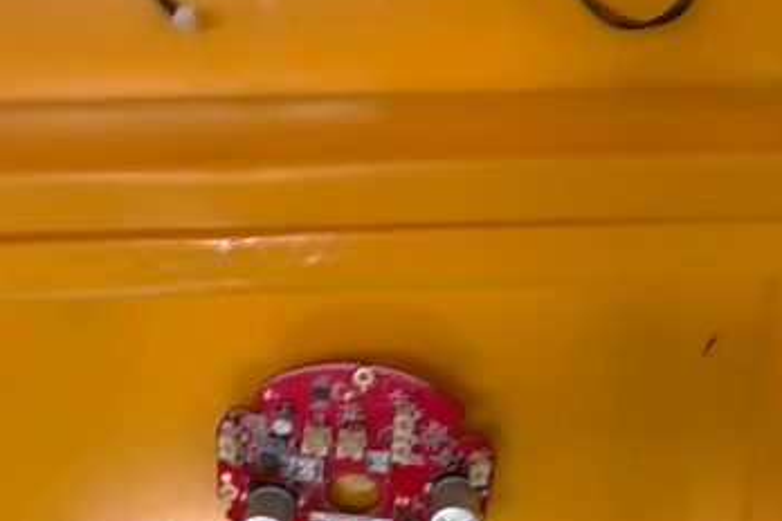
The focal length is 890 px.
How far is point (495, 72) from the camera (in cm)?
25.8
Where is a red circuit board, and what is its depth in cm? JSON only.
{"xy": [304, 430], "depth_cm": 28.5}
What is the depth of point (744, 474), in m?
0.310
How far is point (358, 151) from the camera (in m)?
0.213
